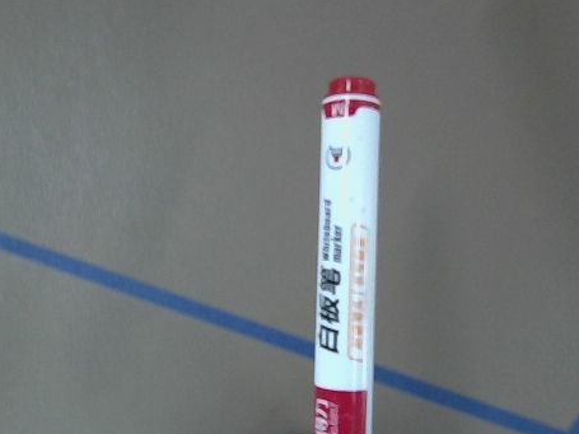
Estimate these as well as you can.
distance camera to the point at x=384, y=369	0.306m
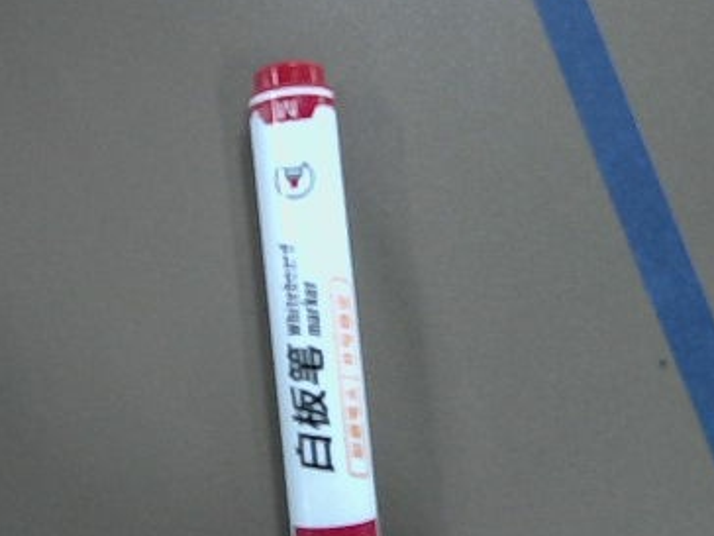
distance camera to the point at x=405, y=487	0.164m
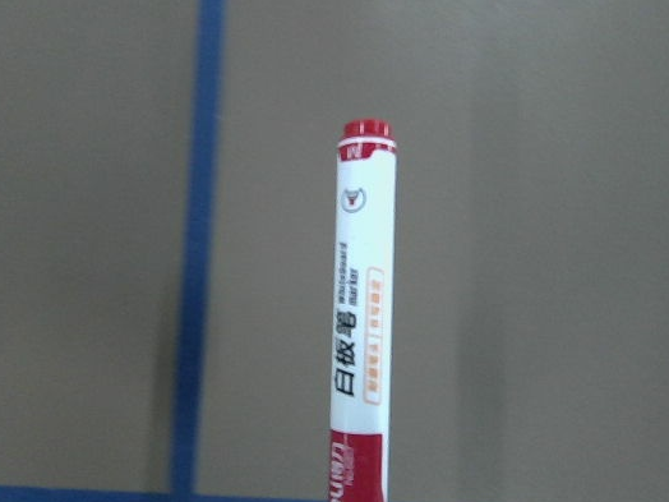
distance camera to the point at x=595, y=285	0.258m
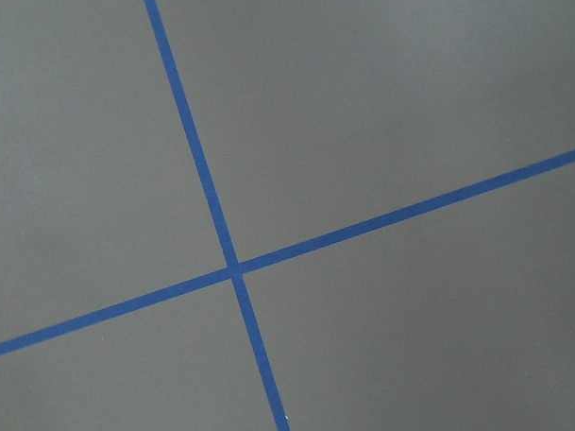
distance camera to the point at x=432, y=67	0.397m
